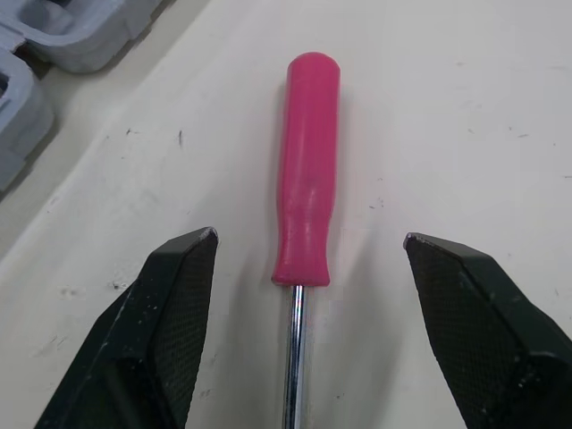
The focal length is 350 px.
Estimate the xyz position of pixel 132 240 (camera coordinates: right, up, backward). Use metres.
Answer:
(-0.053, -0.009, -0.120)

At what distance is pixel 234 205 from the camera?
0.416 feet

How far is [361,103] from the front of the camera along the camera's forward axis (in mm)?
141

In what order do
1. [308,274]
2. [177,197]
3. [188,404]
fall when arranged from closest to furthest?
[188,404] < [308,274] < [177,197]

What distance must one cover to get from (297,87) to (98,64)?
0.078m

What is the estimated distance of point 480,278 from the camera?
0.069 metres

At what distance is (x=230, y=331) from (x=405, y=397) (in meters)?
0.059

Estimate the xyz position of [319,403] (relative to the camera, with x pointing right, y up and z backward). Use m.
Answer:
(0.010, -0.058, -0.107)

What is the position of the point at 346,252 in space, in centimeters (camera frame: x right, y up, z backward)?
(2.1, -1.3, -12.3)

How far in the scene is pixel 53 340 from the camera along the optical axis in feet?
0.361

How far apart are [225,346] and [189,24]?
13.0cm

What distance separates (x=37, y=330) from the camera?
11.1 cm

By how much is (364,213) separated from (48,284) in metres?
0.110

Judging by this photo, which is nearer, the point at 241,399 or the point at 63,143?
the point at 241,399

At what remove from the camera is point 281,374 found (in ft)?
0.361

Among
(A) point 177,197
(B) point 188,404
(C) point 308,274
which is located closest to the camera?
(B) point 188,404

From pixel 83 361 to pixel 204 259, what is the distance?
4.0cm

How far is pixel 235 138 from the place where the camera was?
0.134m

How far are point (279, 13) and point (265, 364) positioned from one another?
14.3 centimetres

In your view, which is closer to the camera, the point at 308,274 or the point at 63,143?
the point at 308,274

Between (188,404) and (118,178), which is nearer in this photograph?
(188,404)

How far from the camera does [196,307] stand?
8.2 cm

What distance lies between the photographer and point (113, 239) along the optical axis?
4.72 inches
